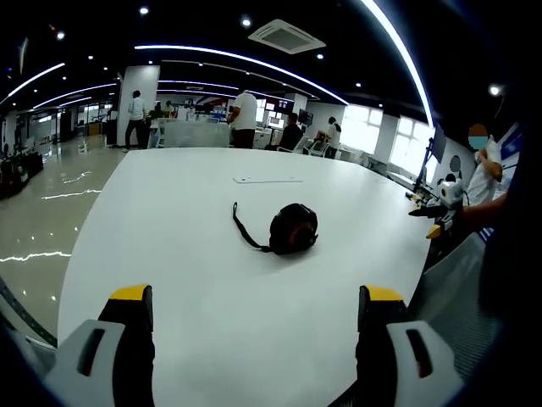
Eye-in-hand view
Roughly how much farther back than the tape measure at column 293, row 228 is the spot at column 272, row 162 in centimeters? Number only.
68.1
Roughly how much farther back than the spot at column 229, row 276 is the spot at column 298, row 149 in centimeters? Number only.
318.7
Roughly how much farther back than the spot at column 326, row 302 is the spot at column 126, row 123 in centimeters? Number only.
351.1
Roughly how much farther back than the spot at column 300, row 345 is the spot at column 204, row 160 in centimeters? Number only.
61.4
